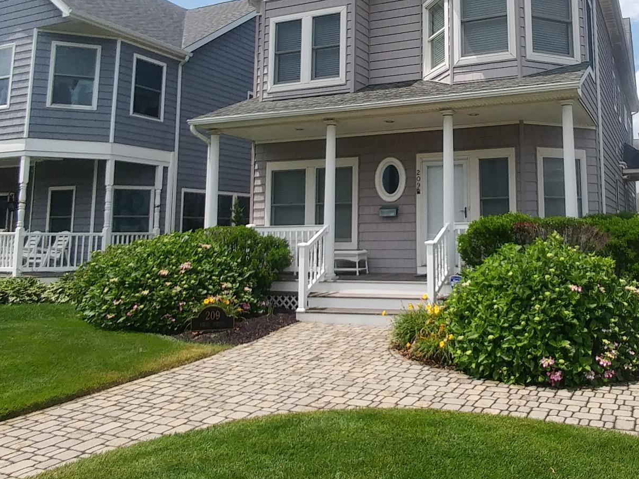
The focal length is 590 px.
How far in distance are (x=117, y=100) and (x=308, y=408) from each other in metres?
13.2

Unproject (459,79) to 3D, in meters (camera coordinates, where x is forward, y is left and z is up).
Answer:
(10.64, -2.68, 3.05)

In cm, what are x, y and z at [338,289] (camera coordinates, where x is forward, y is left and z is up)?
(1056, -46, -82)

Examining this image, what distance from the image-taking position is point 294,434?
4831 millimetres

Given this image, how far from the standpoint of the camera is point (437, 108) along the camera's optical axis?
959 cm

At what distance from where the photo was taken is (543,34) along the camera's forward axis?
1019 centimetres

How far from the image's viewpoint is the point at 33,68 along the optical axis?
16.4 metres

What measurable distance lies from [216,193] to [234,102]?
7268 mm

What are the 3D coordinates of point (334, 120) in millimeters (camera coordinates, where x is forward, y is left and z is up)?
(10933, -357, 2234)

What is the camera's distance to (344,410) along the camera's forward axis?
18.0 feet

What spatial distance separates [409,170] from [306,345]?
4.55 m

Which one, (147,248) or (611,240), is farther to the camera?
(147,248)

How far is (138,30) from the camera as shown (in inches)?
669

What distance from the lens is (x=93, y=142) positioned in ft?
54.3

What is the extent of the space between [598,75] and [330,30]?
5887 mm

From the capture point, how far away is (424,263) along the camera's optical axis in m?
11.2

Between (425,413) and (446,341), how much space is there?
188 cm

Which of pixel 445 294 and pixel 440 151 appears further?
pixel 440 151

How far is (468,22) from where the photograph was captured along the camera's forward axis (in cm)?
1061

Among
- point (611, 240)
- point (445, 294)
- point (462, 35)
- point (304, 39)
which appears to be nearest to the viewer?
point (611, 240)

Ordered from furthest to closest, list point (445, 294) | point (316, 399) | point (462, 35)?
1. point (462, 35)
2. point (445, 294)
3. point (316, 399)

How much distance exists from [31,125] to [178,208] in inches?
161

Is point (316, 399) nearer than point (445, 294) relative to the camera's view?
Yes
